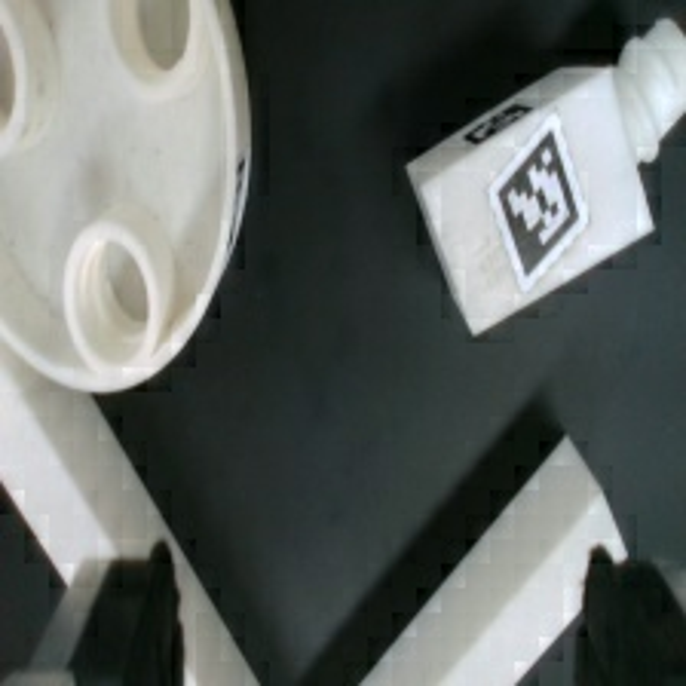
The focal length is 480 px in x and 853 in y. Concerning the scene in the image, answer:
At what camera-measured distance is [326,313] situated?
201 mm

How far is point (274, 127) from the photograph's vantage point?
18.8 cm

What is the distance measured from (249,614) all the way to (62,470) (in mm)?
86

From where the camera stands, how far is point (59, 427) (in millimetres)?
183

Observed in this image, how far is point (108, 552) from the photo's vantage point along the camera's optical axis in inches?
7.31

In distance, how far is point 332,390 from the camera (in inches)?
8.14

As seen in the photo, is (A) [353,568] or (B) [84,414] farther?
(A) [353,568]

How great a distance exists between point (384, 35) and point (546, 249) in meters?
0.074

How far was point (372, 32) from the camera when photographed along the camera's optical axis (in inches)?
7.21

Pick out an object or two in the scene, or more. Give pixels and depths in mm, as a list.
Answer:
- seat (108,169): 177 mm

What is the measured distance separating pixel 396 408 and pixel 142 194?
0.112 meters

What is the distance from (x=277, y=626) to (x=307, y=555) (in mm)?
25

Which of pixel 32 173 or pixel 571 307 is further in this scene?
pixel 571 307

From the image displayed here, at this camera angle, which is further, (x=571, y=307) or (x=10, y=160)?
(x=571, y=307)

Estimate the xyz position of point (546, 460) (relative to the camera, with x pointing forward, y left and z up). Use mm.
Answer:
(211, -86, -30)

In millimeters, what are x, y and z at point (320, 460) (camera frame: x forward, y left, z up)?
(212, 12, -31)

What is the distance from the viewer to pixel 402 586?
0.732 ft

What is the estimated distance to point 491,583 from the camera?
0.200 metres
